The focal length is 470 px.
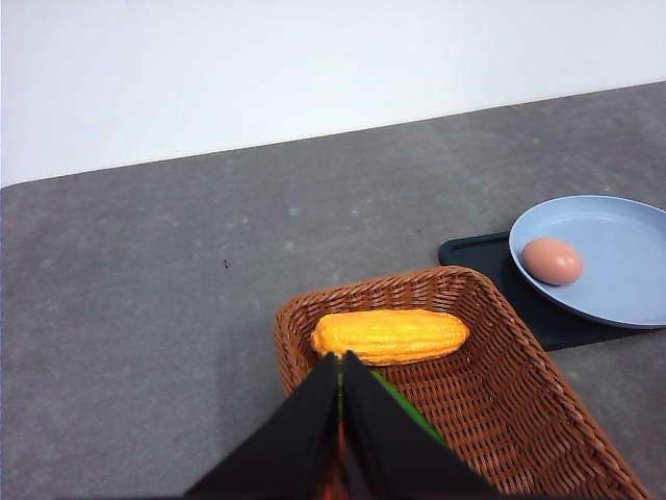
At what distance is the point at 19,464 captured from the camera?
0.379m

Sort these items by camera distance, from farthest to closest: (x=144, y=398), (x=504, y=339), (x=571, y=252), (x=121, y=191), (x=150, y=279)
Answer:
(x=121, y=191), (x=150, y=279), (x=571, y=252), (x=144, y=398), (x=504, y=339)

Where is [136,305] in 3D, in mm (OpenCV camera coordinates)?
(-226, 61, 513)

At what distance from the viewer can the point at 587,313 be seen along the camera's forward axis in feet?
1.457

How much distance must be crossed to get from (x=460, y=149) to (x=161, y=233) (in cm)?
46.0

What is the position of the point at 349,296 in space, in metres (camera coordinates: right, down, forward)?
(0.002, 0.042, 0.425)

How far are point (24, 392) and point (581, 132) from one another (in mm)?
821

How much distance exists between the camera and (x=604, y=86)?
0.898m

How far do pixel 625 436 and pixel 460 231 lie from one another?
28.3 cm

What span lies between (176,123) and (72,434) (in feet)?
1.588

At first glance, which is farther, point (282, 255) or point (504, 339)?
point (282, 255)

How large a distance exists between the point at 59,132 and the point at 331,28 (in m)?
0.426

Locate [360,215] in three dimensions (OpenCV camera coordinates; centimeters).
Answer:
(1.9, -4.5, 62.3)

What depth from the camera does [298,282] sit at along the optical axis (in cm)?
52.9

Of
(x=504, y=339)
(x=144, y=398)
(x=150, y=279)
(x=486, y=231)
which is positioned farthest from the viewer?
(x=486, y=231)

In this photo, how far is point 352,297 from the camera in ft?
1.403

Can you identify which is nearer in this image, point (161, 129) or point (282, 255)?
point (282, 255)

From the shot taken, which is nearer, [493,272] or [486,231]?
[493,272]

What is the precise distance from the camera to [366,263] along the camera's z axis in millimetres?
549

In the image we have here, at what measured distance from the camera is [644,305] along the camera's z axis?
0.477 metres

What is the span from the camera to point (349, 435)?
102 millimetres

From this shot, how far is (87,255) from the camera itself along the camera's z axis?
58.2cm

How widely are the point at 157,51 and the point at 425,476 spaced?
722 mm
